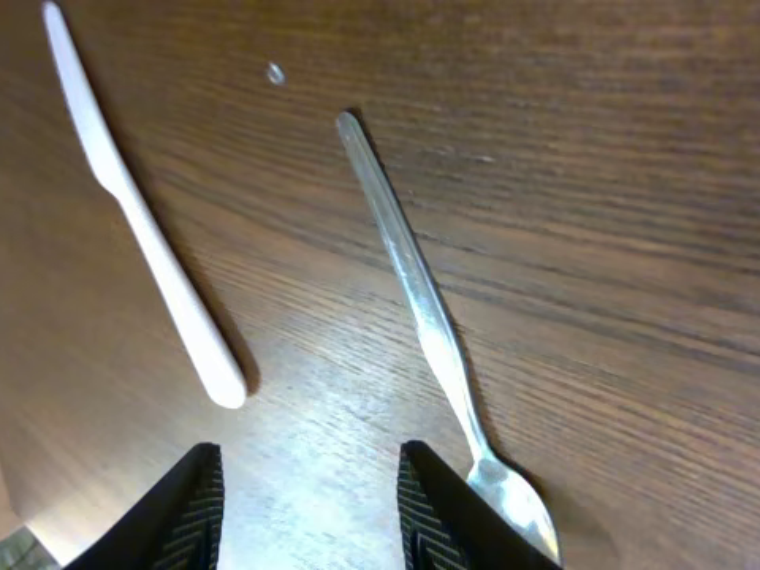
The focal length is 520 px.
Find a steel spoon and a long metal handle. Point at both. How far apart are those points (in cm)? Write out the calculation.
Steel spoon: at (497, 483), depth: about 13.8 cm
Long metal handle: at (434, 330), depth: about 13.5 cm
Gap across the image: about 4.5 cm
Depth gap = 13.8 - 13.5 = 0.3 cm
Straight-line distance = sqrt(gap across the image^2 + depth gap^2) = sqrt(4.5^2 + 0.3^2) = 4.5 cm
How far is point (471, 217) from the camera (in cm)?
12.1
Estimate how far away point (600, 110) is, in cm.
9.8
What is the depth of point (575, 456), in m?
0.123
